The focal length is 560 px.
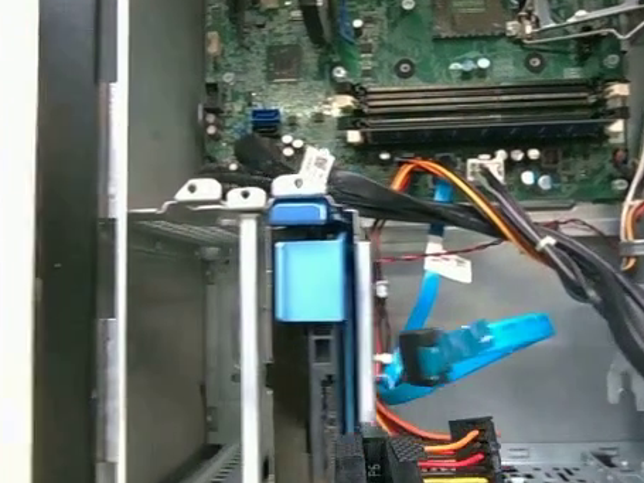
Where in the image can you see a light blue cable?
[470,346]

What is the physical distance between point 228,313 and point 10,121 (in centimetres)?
19.5

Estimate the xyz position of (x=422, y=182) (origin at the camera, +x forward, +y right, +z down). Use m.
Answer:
(0.297, 0.054, -0.032)

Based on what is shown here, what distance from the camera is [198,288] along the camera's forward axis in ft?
1.091

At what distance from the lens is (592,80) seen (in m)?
0.309

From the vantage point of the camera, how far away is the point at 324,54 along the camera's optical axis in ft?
1.095

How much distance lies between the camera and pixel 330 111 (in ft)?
1.082

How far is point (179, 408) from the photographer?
0.282 m

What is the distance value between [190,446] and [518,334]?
0.180 metres

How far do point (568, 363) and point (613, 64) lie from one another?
174 millimetres

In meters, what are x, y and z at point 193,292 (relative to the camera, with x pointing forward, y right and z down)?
(0.324, -0.073, 0.029)

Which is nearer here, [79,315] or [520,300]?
[79,315]

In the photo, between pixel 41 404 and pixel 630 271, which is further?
pixel 630 271

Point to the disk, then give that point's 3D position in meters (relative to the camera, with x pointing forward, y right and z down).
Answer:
[312, 298], at (0.183, -0.003, 0.018)

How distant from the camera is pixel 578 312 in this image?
1.065 feet

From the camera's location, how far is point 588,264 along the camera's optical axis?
0.251 metres

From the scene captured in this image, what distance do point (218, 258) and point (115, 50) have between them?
176 millimetres

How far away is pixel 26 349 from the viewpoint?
0.360 metres

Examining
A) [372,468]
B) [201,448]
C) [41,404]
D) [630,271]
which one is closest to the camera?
[372,468]
